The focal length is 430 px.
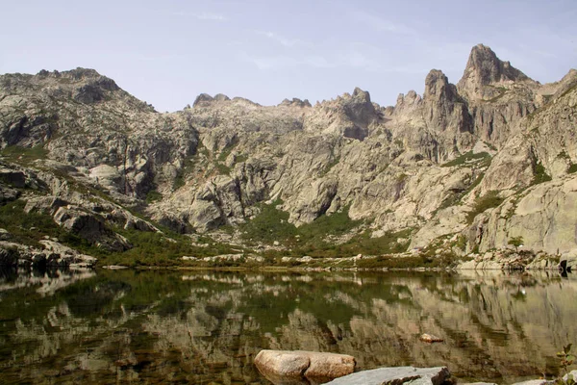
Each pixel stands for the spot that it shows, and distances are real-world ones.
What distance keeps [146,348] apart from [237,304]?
74.6 feet

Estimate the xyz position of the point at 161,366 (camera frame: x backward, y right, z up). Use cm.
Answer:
(-2158, -643, -875)

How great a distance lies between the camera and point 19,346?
2497cm

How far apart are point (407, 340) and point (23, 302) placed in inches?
1633

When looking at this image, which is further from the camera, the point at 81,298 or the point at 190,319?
the point at 81,298

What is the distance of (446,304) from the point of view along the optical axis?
1825 inches

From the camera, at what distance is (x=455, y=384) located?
60.8 feet

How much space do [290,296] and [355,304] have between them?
460 inches

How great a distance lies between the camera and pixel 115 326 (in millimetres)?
32188

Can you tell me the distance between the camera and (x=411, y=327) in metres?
32.6

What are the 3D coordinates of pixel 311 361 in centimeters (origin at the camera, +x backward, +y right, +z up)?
(-2081, 110, -821)

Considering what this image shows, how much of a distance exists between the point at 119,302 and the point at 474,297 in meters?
42.0

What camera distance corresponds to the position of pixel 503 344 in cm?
2636

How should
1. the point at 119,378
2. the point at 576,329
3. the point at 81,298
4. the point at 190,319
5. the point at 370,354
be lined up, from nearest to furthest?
the point at 119,378 < the point at 370,354 < the point at 576,329 < the point at 190,319 < the point at 81,298

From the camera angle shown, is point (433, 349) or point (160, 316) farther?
point (160, 316)

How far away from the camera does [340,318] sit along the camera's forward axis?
37.5 meters

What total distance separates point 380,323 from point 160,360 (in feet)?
60.4

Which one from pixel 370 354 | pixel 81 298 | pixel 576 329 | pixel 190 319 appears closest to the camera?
pixel 370 354

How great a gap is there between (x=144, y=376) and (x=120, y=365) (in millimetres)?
2572

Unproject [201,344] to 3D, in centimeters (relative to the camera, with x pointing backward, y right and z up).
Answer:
(-2681, -545, -949)

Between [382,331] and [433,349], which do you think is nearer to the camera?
[433,349]

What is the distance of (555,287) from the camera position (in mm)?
63312

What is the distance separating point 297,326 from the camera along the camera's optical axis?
109ft
